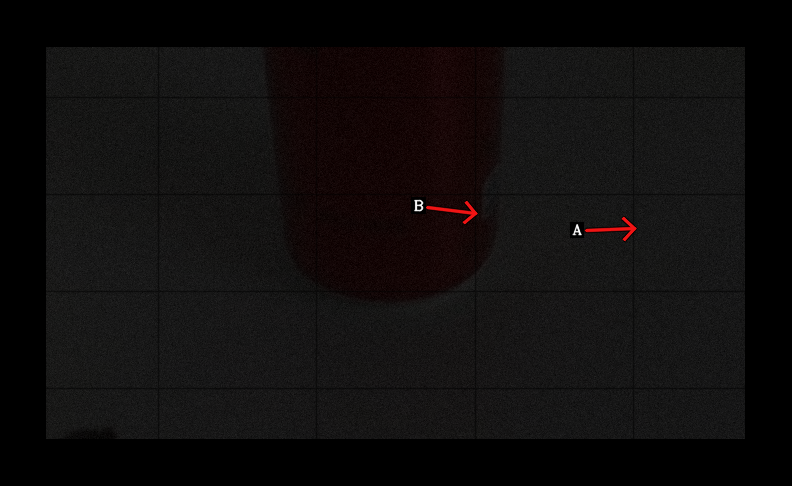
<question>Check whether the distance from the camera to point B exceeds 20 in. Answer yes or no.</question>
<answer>No.</answer>
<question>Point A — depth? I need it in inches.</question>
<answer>About 12.1 in.</answer>
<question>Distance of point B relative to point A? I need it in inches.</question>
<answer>About 2.2 in.</answer>
